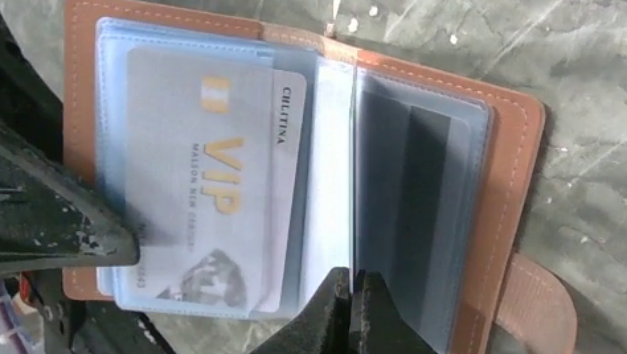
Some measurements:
Please give distance of the surface at (543, 256) from the surface at (23, 71). Answer: 18.2 centimetres
Is the separation between the surface at (543, 256) and the camera under 6.6 centimetres? True or false? Answer: False.
Checking: how far is the surface at (607, 126) from my camera right now? Answer: Depth: 12.4 centimetres.
Find the depth of the surface at (589, 297). Answer: Its depth is about 13.2 centimetres.
Of the surface at (23, 71) and the surface at (114, 35), which is a longer way from the camera? Answer: It's the surface at (23, 71).
